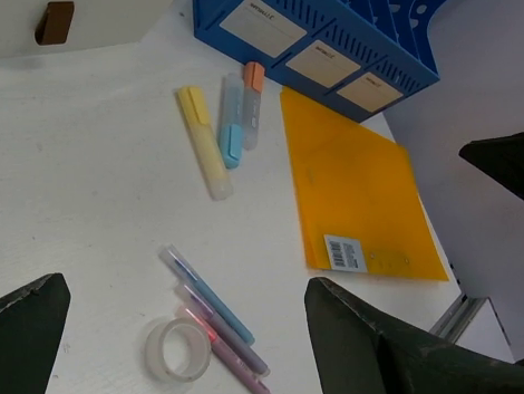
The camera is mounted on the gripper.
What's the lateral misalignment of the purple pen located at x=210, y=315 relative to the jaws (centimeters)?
Right by 1.3 centimeters.
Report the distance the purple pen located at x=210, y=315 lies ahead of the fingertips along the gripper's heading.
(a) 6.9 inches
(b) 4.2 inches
(b) 4.2 inches
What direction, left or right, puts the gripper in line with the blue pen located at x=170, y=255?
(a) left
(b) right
(a) left
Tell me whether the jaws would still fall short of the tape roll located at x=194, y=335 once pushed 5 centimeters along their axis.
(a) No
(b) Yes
(b) Yes
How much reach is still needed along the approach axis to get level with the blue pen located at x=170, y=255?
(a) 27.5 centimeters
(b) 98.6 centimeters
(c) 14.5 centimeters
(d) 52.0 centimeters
(c) 14.5 centimeters
